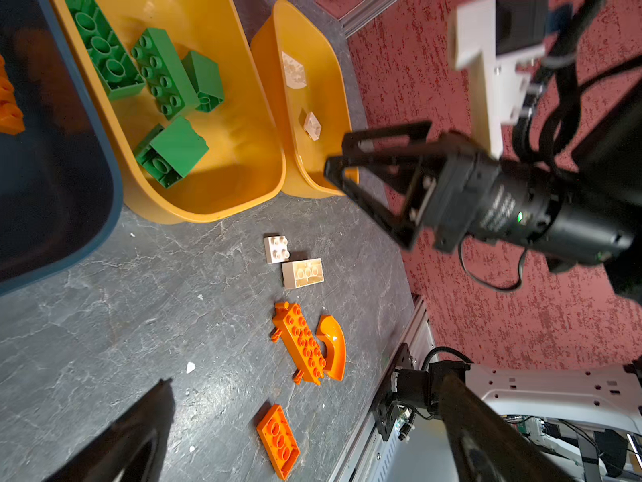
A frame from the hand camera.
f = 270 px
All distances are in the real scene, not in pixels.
Between pixel (70, 333) and pixel (416, 213), the distance is 24.7 cm.
Between pixel (129, 171) and pixel (426, 288), the distance is 78.7 cm.
Between pixel (275, 73) and pixel (415, 95), the distance is 48.4 cm.
Seen from the camera, of pixel (416, 213) and pixel (426, 288) the further one is pixel (426, 288).
Pixel (431, 40) is at a depth of 64.2 cm.
The picture puts pixel (275, 73) at a depth of 33.0 cm.
Behind pixel (70, 333), at a greater camera distance, sits pixel (415, 95), by 50.8 cm.
In camera coordinates, pixel (129, 171) has a depth of 17.0 cm.
